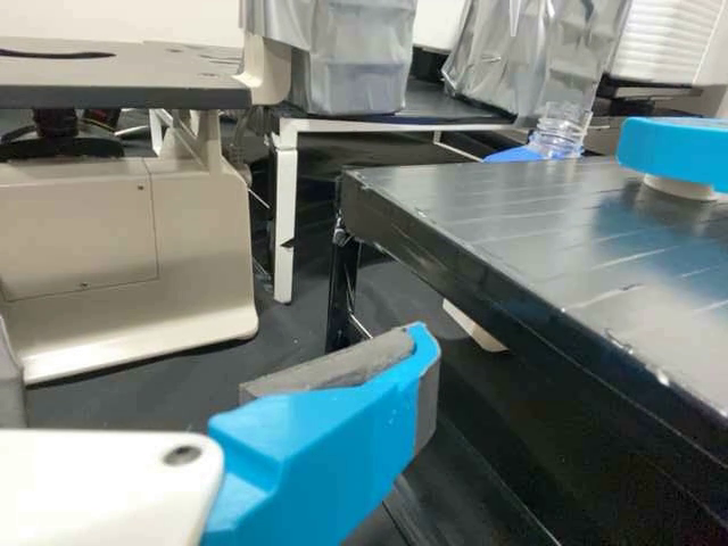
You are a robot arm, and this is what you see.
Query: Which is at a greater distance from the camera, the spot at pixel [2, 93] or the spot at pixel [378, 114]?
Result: the spot at pixel [378, 114]
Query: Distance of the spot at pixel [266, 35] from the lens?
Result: roughly 326 mm
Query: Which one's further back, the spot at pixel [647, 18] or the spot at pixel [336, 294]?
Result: the spot at pixel [647, 18]
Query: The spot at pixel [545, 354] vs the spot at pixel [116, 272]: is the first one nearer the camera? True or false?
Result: true
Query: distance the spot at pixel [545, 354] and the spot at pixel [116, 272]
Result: roughly 279 mm
